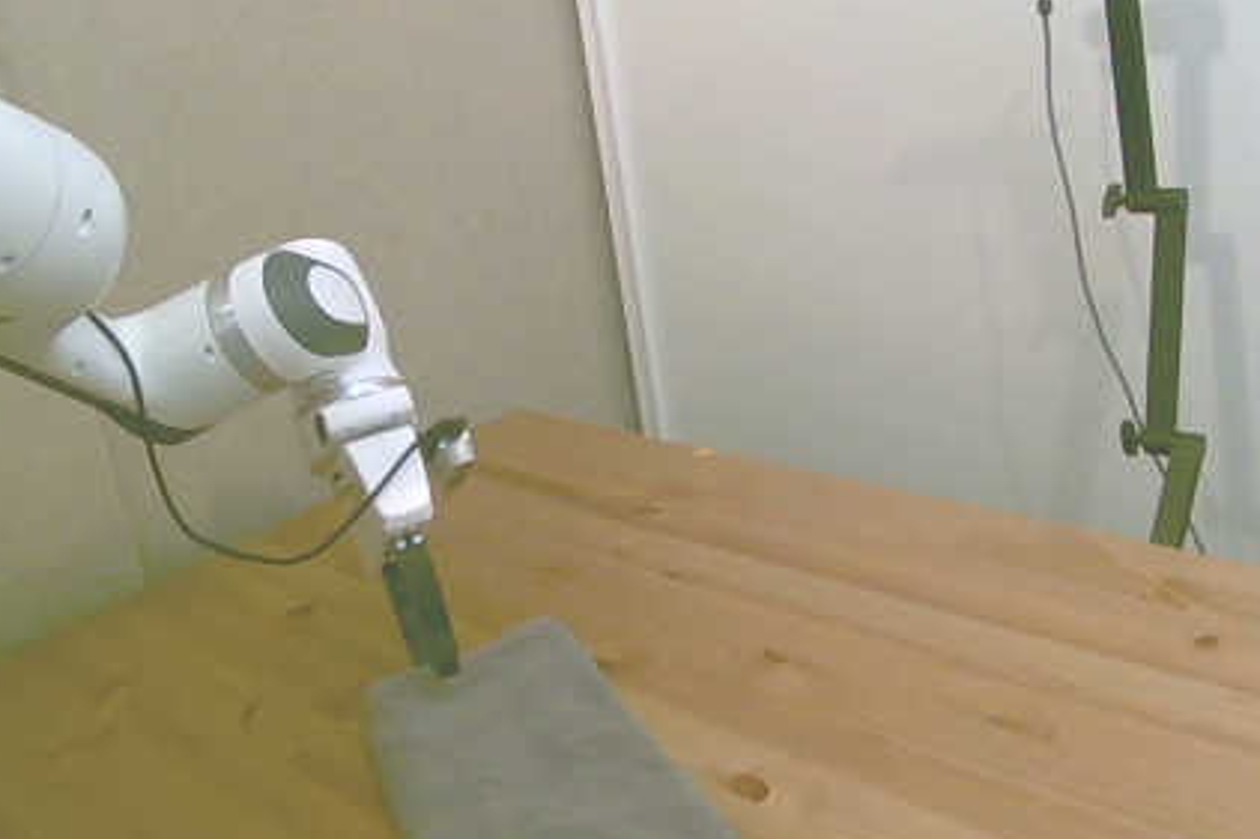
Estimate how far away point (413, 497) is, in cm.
80.4
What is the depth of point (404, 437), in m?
0.825
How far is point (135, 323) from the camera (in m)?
0.827
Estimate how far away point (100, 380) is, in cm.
77.4
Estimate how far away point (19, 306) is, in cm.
61.6
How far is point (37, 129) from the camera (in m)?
0.605
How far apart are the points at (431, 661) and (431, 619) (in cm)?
2.8
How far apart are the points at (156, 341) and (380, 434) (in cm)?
16.5
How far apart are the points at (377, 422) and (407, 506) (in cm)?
6.8
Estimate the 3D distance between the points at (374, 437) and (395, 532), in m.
0.067
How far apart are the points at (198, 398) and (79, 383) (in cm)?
8.0
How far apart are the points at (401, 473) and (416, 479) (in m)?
0.011
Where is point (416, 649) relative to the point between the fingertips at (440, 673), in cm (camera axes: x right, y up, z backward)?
-2.7, 0.5, -4.0
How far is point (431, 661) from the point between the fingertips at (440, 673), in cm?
4.9
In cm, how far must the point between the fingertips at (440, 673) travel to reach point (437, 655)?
5.0
